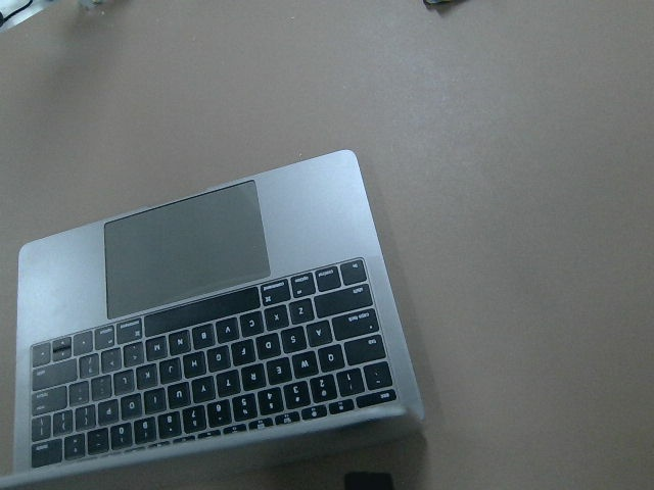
Given the spot at (623, 322) and the spot at (35, 208), return the one closer to the camera. Tell me briefly. -> The spot at (623, 322), I think.
The spot at (440, 165) and the spot at (89, 79): which one is nearer to the camera? Answer in a sentence. -> The spot at (440, 165) is closer.
What's the range from the camera to the spot at (505, 80)? Tell me briefly. -> Roughly 37.7 cm from the viewpoint.
